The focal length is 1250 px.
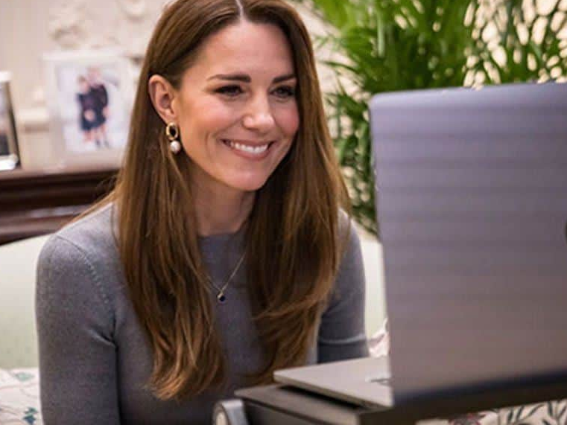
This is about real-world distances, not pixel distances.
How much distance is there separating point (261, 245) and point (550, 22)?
1439 mm

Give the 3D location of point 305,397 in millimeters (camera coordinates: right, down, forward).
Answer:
(20, 174, 1173)

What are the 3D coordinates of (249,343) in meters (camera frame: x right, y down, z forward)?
(-0.05, 0.20, 1.88)

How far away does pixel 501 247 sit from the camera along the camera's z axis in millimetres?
1031

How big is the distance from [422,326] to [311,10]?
241 cm

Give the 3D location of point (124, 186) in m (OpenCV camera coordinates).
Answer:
(-0.24, -0.04, 1.85)

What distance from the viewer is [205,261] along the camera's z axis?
6.17ft

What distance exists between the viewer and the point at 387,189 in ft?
3.23

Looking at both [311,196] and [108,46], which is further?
[108,46]

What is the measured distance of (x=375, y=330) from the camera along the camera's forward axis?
2.49 m

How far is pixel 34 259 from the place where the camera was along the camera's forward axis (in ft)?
8.05

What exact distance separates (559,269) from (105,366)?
86 centimetres

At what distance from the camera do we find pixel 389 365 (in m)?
1.08

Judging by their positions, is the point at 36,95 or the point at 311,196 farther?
the point at 36,95

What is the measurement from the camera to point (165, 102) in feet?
6.02

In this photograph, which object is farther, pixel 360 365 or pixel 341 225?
pixel 341 225

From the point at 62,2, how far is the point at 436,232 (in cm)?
296

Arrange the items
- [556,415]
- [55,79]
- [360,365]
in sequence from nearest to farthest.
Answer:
[360,365] → [556,415] → [55,79]

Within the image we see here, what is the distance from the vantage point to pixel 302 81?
69.7 inches

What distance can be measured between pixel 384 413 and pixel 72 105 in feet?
7.03

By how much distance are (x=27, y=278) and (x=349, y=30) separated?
109cm

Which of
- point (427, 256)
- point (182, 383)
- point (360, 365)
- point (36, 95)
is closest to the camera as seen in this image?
point (427, 256)

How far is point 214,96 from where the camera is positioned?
1739 millimetres
